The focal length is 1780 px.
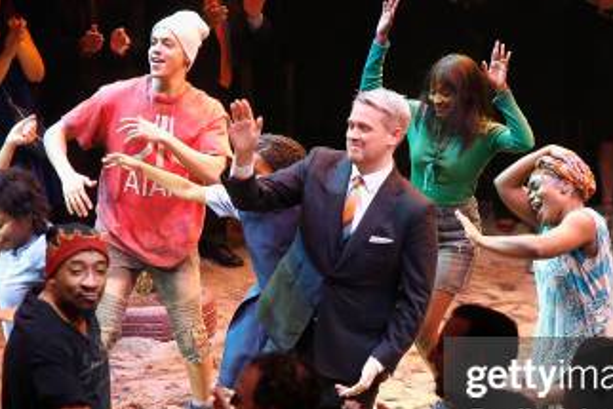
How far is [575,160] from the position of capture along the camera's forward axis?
6.34 m

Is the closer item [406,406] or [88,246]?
[88,246]

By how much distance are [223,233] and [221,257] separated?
36 centimetres

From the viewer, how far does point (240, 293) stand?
9950 millimetres

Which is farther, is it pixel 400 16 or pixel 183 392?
pixel 400 16

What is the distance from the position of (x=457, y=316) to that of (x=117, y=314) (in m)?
2.21

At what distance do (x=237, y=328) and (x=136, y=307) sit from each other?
9.66ft

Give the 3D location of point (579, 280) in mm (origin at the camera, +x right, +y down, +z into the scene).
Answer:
(977, 272, 6333)

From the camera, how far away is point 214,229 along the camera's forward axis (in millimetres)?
10833

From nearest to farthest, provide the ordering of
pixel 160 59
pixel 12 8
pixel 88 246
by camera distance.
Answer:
pixel 88 246, pixel 160 59, pixel 12 8

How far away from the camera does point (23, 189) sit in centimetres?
634

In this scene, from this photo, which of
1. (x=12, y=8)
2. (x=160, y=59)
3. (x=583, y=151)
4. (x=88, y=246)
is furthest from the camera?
(x=583, y=151)

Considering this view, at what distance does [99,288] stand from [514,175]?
6.70 feet

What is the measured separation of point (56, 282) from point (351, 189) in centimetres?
125

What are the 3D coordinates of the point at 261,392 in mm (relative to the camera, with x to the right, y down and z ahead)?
(-125, 525, 4934)

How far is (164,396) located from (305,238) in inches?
88.0

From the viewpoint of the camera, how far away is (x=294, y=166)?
6.32 metres

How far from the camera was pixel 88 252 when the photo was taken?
17.7 ft

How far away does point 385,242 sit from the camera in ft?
19.9

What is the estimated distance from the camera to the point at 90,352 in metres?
5.33

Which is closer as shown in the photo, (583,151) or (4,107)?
(4,107)

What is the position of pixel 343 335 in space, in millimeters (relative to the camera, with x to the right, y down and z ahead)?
(127, 451, 6088)

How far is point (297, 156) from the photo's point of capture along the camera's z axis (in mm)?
6930
